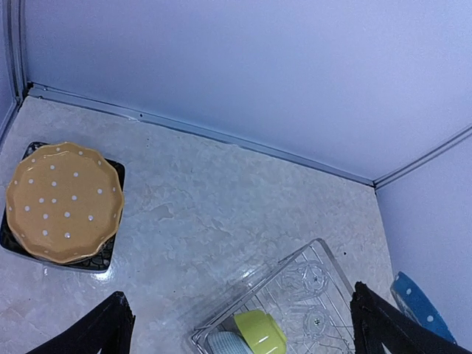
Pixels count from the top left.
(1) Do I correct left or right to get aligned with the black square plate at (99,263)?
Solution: Left
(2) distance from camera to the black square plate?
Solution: About 34.2 cm
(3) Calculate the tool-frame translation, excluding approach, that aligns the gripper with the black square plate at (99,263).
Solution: 20.8 cm to the left, then 18.0 cm down
